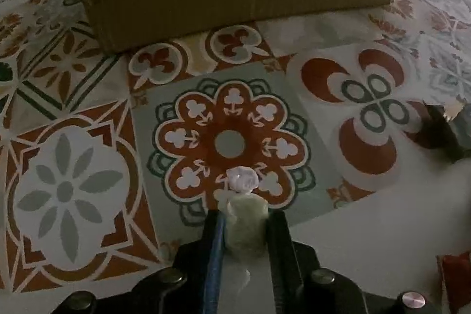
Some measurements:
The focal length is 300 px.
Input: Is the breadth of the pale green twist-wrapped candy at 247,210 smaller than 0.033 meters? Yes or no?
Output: yes
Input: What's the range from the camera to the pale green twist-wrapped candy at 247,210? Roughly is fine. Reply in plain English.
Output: Maybe 0.12 meters.
